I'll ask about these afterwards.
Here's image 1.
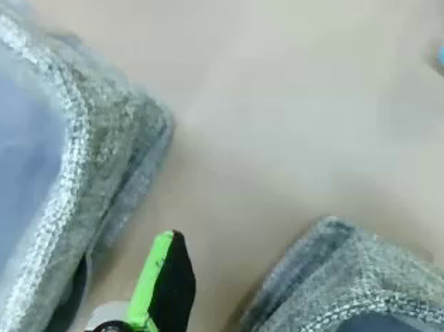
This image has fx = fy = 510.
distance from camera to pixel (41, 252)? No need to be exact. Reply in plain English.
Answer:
Maybe 149 millimetres.
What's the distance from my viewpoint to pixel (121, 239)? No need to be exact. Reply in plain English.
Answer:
253 millimetres, roughly.
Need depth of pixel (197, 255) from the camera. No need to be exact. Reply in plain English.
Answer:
Looks like 253 millimetres.
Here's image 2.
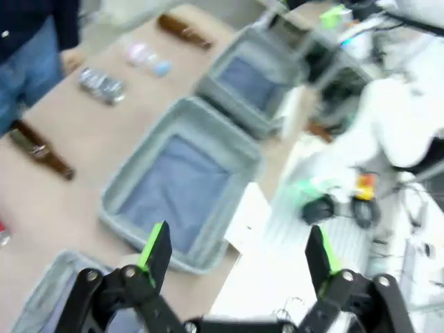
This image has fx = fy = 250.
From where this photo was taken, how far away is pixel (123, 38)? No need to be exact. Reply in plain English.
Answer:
About 628 millimetres from the camera.
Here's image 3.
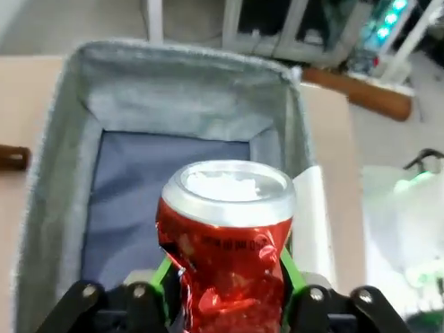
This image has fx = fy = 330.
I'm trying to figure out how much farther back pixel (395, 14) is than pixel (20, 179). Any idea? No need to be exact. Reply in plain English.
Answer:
I'd say 917 millimetres.
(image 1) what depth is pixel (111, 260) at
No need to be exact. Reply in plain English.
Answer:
253 millimetres, roughly.
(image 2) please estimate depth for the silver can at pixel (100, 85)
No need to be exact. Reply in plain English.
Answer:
I'd say 505 millimetres.
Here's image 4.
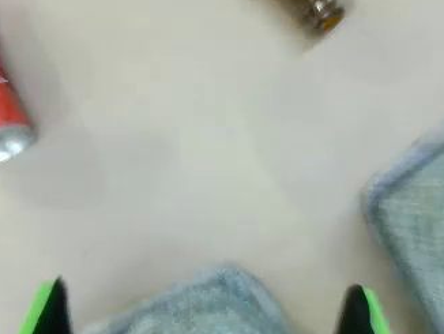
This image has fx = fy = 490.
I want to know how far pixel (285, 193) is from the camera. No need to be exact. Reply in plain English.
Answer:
Its depth is about 276 millimetres.
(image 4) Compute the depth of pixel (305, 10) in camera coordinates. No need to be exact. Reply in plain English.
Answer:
Pixel (305, 10) sits about 260 millimetres away.
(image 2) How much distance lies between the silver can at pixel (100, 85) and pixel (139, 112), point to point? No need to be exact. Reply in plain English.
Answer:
It comes to 115 millimetres.
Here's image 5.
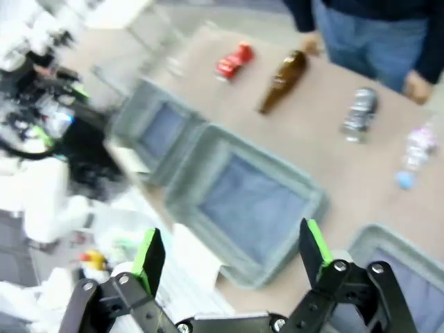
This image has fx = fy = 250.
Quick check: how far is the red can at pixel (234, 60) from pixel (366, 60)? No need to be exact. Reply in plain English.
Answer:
Best guess: 382 millimetres.
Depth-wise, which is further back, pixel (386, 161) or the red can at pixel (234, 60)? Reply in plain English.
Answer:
That's the red can at pixel (234, 60).
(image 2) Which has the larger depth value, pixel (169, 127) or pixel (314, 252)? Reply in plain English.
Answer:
It's pixel (169, 127).
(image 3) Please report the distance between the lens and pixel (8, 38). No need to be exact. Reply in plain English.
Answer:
1486 millimetres from the camera.
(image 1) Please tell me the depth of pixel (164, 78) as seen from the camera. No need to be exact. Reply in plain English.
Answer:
The depth is 254 millimetres.
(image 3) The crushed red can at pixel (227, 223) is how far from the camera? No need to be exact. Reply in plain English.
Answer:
Approximately 108 millimetres.
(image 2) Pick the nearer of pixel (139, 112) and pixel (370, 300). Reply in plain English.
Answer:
pixel (370, 300)
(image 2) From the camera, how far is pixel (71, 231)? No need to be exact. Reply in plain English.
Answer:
Approximately 411 millimetres.
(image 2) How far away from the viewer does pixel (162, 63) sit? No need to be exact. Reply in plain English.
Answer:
It's roughly 587 millimetres from the lens.
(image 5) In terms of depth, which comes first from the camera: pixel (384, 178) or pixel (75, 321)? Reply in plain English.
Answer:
The closer one is pixel (75, 321).
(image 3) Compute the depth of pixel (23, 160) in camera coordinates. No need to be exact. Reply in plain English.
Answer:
It's roughly 298 millimetres from the lens.
